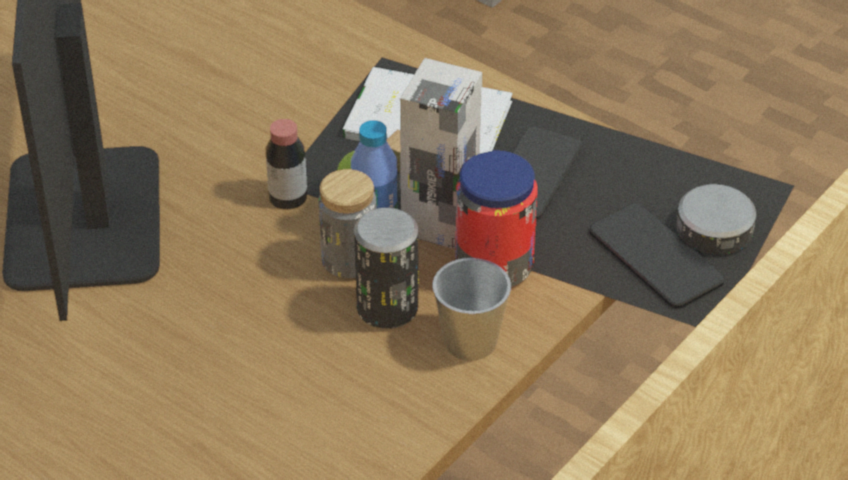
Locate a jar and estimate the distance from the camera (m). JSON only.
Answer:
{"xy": [497, 212], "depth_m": 2.070}

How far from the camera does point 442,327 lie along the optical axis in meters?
2.066

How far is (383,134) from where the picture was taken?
2110 millimetres

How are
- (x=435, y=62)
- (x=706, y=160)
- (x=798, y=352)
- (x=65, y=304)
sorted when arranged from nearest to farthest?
(x=798, y=352) → (x=65, y=304) → (x=435, y=62) → (x=706, y=160)

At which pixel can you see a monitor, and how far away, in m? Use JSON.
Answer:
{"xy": [54, 142], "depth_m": 1.959}

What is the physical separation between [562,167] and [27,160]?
615 millimetres

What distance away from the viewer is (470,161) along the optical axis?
6.892 ft

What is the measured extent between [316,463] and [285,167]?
37.7cm

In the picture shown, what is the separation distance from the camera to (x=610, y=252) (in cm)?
219.2

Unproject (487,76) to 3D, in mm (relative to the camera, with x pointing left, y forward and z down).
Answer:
(-77, 2415, -198)

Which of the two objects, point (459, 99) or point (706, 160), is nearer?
point (459, 99)

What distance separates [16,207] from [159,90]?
257mm

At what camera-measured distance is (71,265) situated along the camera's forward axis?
2.167 m

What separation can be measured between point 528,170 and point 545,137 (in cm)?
23.7

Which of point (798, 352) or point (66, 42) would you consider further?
point (66, 42)

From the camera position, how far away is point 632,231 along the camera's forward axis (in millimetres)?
2207

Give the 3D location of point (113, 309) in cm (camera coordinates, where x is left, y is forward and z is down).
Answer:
(33.3, 213.3, 7.4)

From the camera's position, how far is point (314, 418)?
2.023 metres

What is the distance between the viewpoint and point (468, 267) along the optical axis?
6.803 ft
